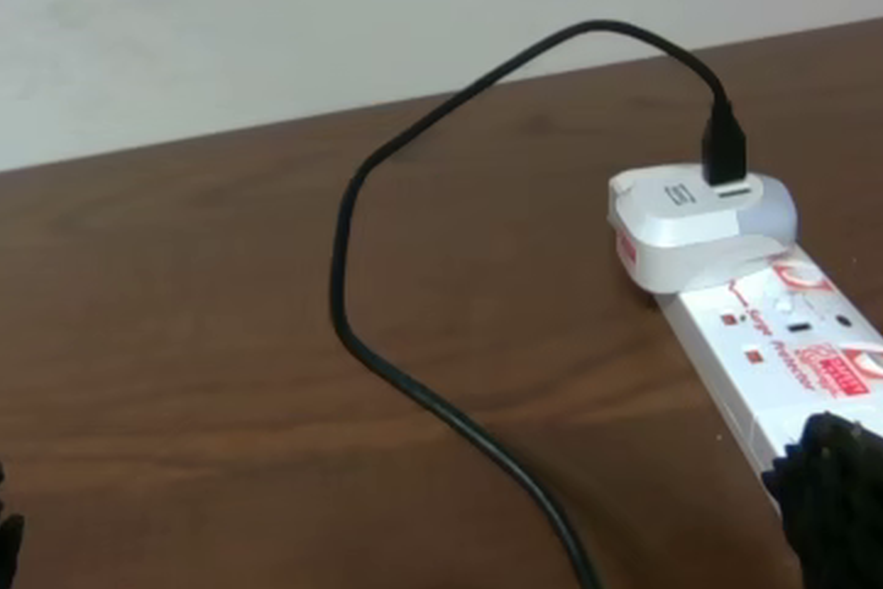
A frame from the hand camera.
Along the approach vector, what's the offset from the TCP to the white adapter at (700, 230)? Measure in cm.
about 22.4 cm

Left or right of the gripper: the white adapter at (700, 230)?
right

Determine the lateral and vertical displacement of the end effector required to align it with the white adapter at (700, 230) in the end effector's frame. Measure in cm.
right 13.7 cm, down 6.6 cm

